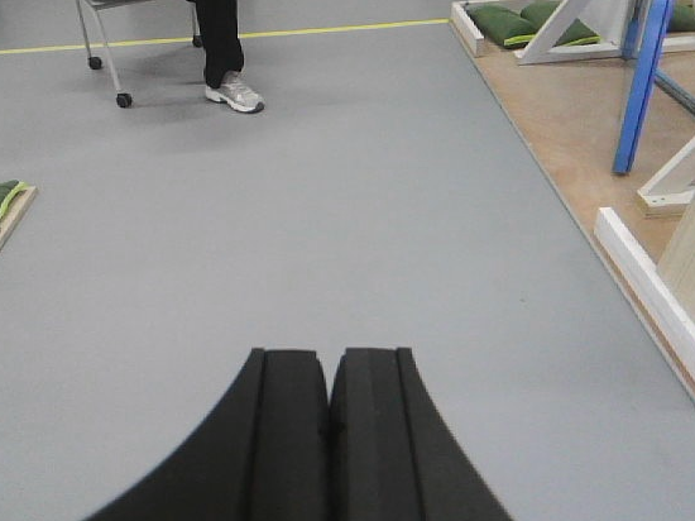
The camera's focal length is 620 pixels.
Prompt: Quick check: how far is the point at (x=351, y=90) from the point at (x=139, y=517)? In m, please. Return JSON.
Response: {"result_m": 2.5}

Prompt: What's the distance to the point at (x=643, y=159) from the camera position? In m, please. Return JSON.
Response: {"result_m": 1.9}

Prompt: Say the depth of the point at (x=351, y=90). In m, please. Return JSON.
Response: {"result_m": 2.5}

